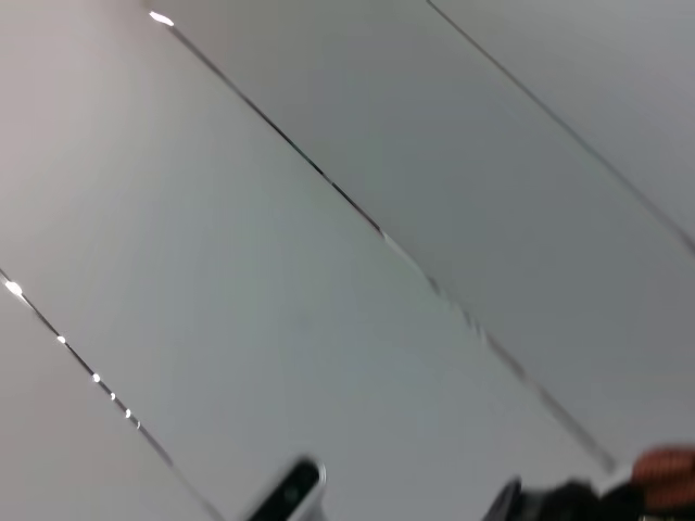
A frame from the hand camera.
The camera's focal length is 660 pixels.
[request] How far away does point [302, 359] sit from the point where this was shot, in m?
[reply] 0.866 meters
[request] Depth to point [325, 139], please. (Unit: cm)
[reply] 85.7 centimeters
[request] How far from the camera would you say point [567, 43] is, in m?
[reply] 0.475 meters
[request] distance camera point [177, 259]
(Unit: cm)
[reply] 88.5 centimeters
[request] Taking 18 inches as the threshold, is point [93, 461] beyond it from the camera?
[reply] yep
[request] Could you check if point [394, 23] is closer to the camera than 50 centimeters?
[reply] nope
